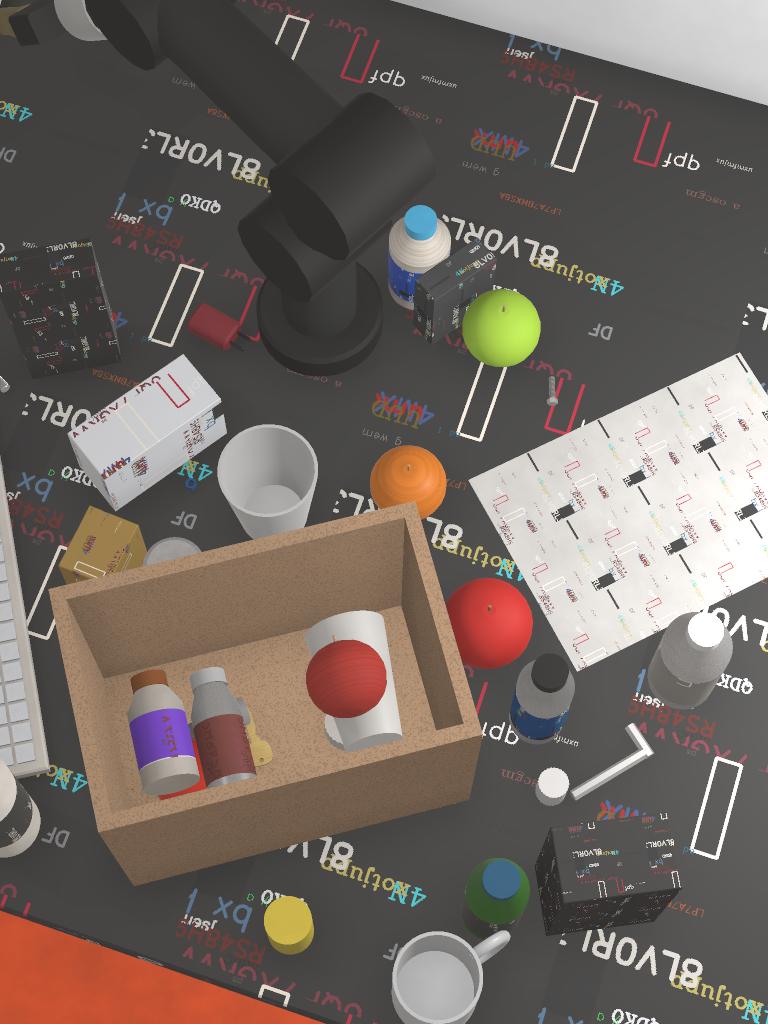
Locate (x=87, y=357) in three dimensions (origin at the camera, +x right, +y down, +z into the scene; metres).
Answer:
(-0.282, -0.147, 1.748)

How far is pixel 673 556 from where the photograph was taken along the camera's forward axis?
5.577 ft

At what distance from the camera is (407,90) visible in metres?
1.889

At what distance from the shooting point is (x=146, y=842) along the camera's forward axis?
145.0 centimetres

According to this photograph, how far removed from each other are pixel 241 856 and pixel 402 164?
60.3 centimetres

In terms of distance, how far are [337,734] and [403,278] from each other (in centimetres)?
44.1

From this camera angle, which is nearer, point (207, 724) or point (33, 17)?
point (207, 724)

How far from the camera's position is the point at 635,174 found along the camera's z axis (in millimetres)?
1853

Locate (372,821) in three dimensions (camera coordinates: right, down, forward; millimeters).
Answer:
(-10, 268, 1594)

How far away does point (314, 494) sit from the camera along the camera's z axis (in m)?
1.722

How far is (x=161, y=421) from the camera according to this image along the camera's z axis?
1.664 m

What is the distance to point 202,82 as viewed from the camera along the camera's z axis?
1545 millimetres

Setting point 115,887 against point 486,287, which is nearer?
point 115,887

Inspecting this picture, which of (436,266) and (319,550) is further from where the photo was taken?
(436,266)

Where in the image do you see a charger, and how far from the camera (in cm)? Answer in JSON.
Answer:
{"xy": [215, 327], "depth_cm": 176.3}

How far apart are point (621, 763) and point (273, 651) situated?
32.6 centimetres

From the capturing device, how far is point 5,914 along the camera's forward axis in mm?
2234

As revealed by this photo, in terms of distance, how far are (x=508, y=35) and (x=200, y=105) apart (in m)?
0.329
